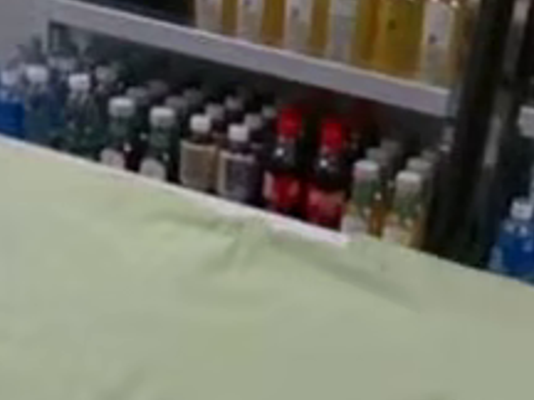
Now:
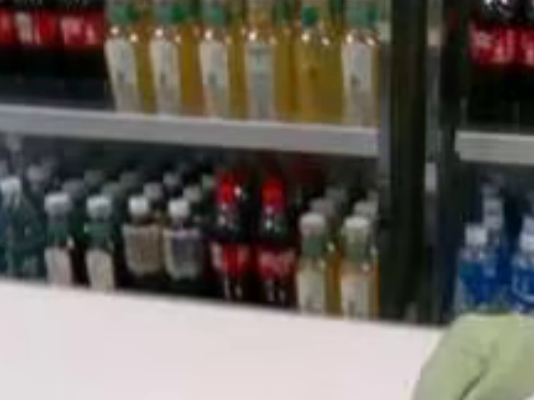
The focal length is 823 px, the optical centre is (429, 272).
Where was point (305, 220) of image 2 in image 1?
[358, 166]
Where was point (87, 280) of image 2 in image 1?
hidden
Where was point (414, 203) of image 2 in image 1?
[466, 168]
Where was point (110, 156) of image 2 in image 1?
[174, 70]
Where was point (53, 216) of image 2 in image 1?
[115, 118]
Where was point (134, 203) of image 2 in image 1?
[196, 120]
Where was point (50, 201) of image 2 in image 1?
[115, 103]
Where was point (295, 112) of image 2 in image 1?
[369, 59]
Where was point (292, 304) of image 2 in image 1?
hidden
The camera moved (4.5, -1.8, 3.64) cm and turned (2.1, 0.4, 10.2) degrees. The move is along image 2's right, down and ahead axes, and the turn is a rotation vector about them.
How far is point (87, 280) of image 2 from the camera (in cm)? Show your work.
Match in image 1: hidden, so can't triangulate
Estimated depth ≈ 136.7 cm
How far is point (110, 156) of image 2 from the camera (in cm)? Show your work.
Match in image 1: (174, 70)
Lens distortion: small
Without the rotation = (174, 70) rotated by (-2.1, -0.4, -10.2) degrees = (141, 150)
Shift in x = 141 − 110 = 31 px
Pixels from centre = 141 − 429 = -288 px
Depth = (focal length × move right − pixels from centre × move ahead) / shift = (823 × 4.5 − (-288) × 3.64) / 31 = (3703.5 − (-1048.32)) / 31 = 4751.82 / 31 = 153.3 cm
